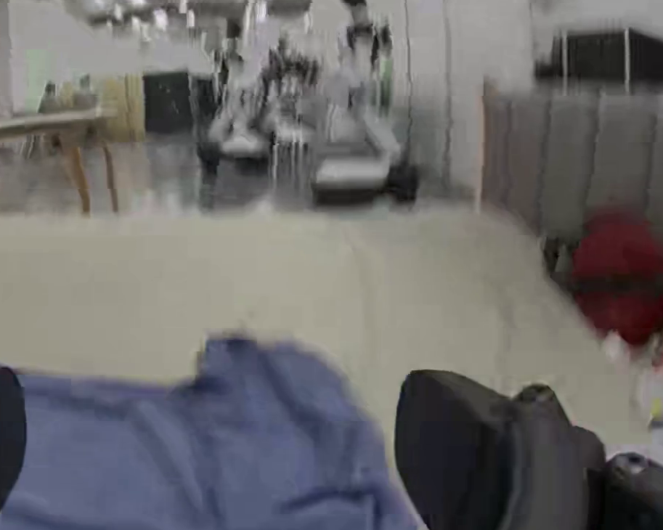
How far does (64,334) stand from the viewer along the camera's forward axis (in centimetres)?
51.8

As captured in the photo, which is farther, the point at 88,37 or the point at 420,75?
the point at 88,37

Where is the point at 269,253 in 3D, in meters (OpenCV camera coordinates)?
(-0.134, -0.024, 0.890)

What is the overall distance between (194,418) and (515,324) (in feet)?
1.607

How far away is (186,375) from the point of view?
48.5 centimetres

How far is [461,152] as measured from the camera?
322.0 centimetres

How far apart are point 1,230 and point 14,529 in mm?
1010

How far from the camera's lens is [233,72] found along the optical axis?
3469 millimetres

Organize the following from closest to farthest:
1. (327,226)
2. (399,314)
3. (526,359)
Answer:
1. (526,359)
2. (399,314)
3. (327,226)

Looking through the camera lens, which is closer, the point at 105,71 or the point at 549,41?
the point at 549,41

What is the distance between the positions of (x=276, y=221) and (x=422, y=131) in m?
3.062

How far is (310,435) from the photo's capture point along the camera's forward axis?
0.411 m

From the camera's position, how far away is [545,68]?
13.091 feet

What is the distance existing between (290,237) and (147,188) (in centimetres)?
308.4

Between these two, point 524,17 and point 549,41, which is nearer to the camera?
point 524,17

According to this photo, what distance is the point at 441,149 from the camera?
3.497 metres

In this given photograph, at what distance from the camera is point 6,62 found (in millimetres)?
4696

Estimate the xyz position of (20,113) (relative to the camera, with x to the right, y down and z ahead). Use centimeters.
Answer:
(-513.5, -244.7, 515.7)

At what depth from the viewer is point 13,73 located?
15.921 ft

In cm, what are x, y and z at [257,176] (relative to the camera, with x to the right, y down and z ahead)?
(-71.8, -86.6, 394.9)

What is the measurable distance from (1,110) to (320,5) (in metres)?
5.644

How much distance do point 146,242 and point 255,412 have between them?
0.643 meters

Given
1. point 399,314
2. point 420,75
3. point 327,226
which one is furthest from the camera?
point 420,75
